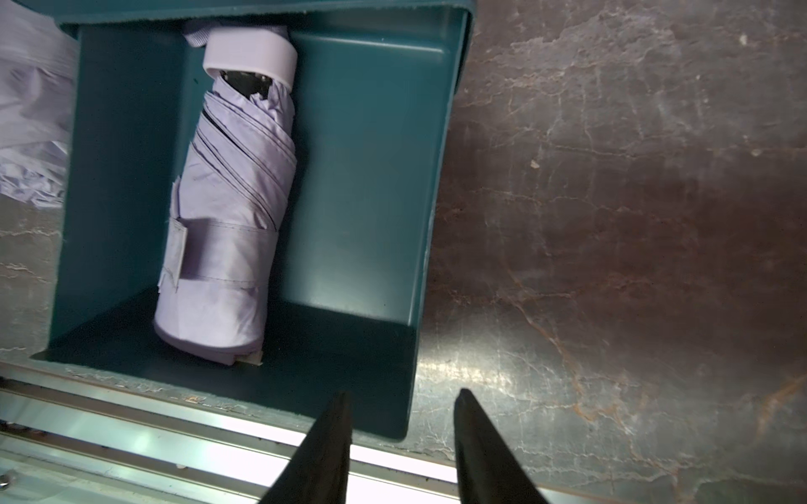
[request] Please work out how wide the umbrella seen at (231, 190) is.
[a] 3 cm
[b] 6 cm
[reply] b
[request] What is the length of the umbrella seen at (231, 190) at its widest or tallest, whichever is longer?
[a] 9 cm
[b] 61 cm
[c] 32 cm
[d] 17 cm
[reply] d
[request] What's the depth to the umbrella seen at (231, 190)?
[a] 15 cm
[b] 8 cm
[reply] a
